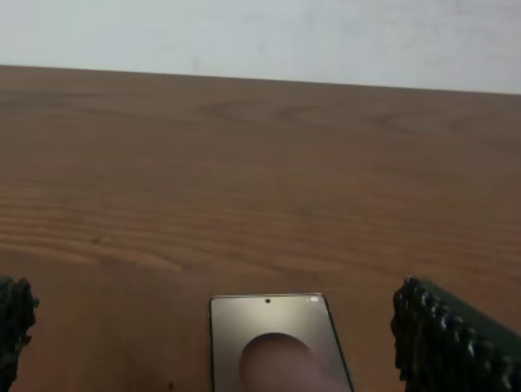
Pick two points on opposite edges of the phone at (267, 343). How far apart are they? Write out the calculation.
Actual span: about 7.6 cm
Edge pixels: (211, 343), (338, 343)
Span in the image = 338 - 211 = 127 px
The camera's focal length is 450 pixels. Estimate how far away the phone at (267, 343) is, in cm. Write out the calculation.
Depth = focal length * actual span / span in the image = 450 * 7.6 / 127 = 26.9 cm
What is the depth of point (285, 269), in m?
0.320
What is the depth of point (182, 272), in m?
0.314
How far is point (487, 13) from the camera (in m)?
0.549
